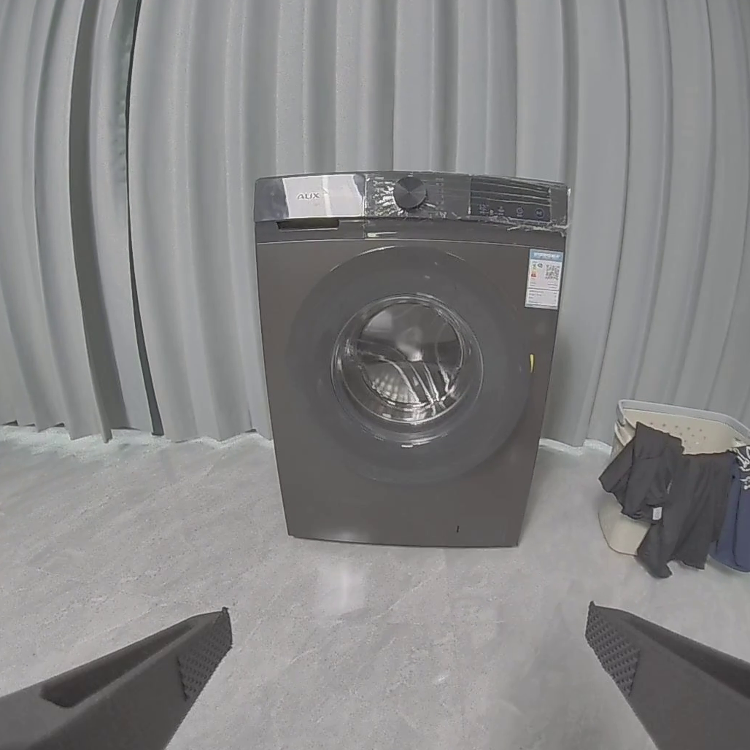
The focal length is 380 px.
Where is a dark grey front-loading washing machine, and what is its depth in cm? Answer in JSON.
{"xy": [408, 291], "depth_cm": 67.2}
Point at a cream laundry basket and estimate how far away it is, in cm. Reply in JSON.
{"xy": [705, 431], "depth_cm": 92.3}
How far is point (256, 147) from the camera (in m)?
1.035
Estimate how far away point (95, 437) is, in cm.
141.6
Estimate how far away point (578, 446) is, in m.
1.425
